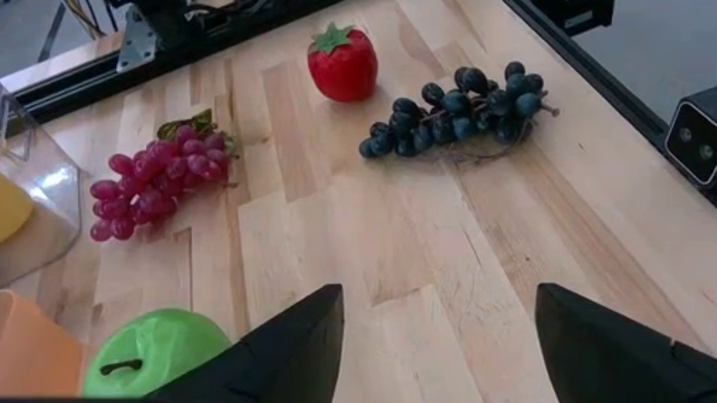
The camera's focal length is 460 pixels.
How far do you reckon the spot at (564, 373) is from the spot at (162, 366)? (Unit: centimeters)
22.5
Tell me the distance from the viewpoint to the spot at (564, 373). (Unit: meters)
0.087
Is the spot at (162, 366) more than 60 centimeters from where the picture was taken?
no
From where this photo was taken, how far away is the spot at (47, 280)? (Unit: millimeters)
426
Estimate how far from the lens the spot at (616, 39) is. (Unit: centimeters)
170.7
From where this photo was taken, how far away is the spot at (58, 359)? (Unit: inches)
13.2
